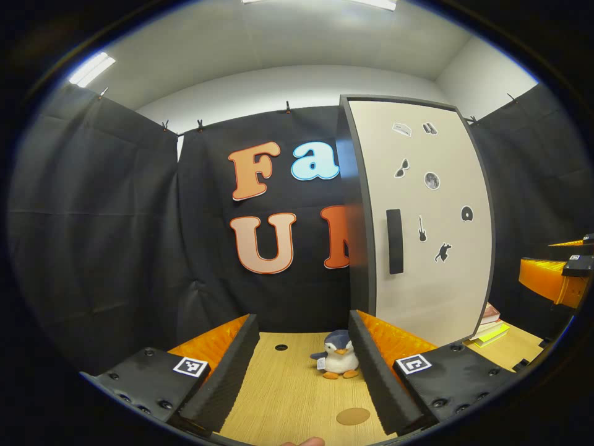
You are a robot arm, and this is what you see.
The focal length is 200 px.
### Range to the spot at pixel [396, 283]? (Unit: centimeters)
Roughly 37.0 centimeters from the viewpoint.

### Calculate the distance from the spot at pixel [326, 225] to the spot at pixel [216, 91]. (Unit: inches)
About 51.9 inches, straight-line.

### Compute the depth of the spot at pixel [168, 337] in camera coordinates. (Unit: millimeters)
Maybe 597 millimeters.

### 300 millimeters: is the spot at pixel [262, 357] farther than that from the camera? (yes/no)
yes

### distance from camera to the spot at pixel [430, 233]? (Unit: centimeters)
The camera is 36.0 centimeters from the spot at pixel [430, 233].

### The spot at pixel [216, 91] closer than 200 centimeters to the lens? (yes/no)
yes

